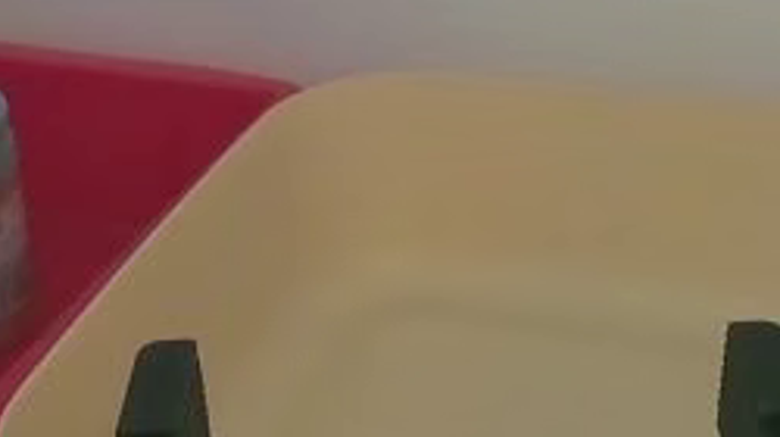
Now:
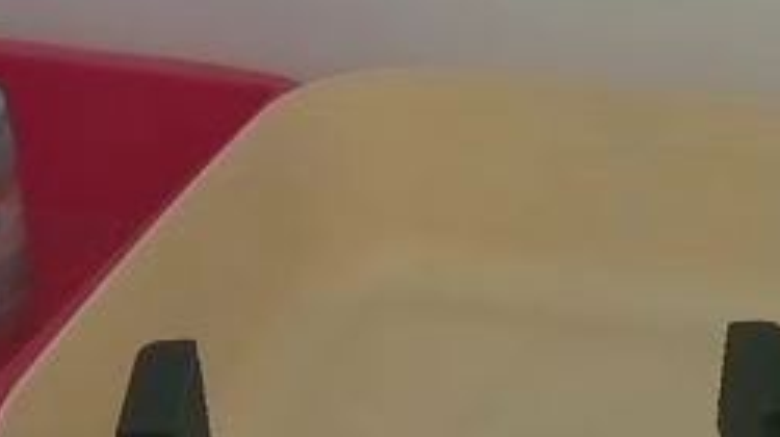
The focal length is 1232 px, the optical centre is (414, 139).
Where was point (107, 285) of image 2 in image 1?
[109, 289]
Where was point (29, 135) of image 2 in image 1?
[31, 139]
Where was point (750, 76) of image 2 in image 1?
[750, 80]
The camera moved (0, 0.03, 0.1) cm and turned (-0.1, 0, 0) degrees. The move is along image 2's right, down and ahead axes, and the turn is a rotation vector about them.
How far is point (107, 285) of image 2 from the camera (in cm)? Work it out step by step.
Same point in image 1: (109, 289)
Lens distortion: small
Corrected for the turn = (109, 289) rotated by (0.1, 0, 0) degrees = (109, 287)
Parallax in x = 109 - 107 = 2 px, too small to triangulate
Estimated depth ≈ 30.4 cm
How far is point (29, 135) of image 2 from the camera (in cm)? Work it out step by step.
Same point in image 1: (31, 139)
Lens distortion: small
Corrected for the turn = (31, 139) rotated by (0.1, 0, 0) degrees = (31, 137)
Parallax in x = 31 - 29 = 2 px, too small to triangulate
Estimated depth ≈ 46.9 cm
